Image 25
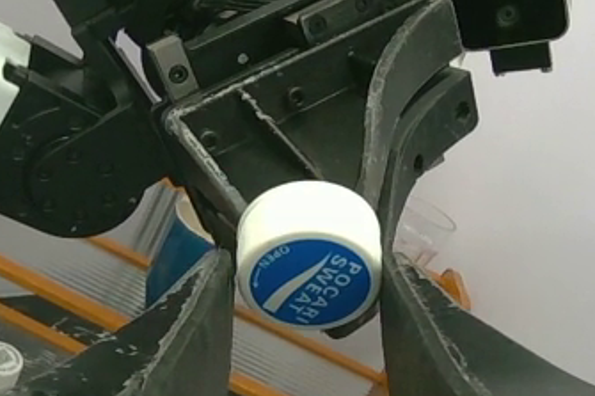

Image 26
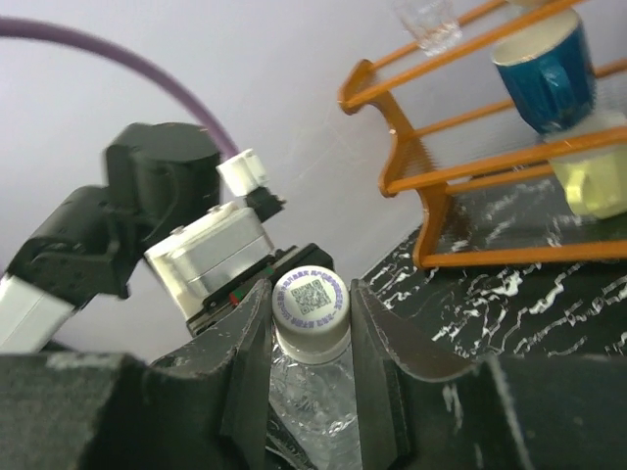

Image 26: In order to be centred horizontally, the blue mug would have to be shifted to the left.
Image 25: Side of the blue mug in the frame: left.
